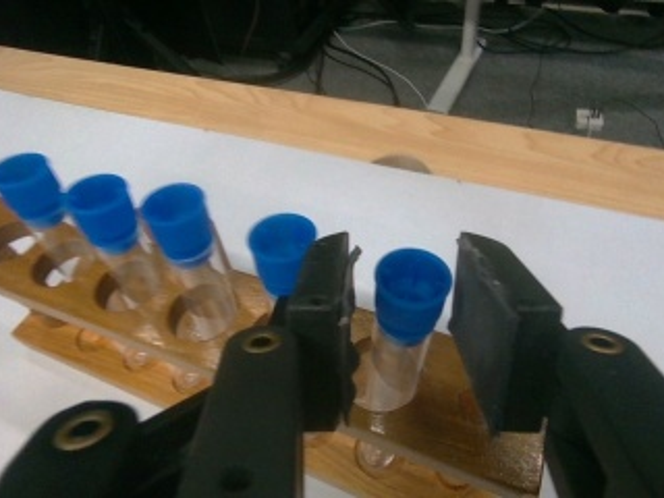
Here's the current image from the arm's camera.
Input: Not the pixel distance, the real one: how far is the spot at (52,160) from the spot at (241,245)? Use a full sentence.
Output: The 3D distance between the spot at (52,160) and the spot at (241,245) comes to 19.0 cm.
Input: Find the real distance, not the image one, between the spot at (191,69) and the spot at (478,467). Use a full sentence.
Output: In the real scene, the spot at (191,69) and the spot at (478,467) are separated by 160.0 cm, point to point.
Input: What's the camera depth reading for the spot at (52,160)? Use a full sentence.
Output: Along the camera's viewing axis, the spot at (52,160) is 35.7 cm out.
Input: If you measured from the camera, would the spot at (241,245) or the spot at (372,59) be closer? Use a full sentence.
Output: In this photo, of the spot at (241,245) and the spot at (372,59), the one closer to the camera is the spot at (241,245).
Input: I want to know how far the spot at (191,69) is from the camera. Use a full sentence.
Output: The camera is separated from the spot at (191,69) by 148.9 cm.
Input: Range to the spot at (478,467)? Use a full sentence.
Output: The camera sees the spot at (478,467) at a depth of 10.5 cm.
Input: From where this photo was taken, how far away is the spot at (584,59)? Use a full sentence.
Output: Relative to the camera, the spot at (584,59) sits at a depth of 150.6 cm.
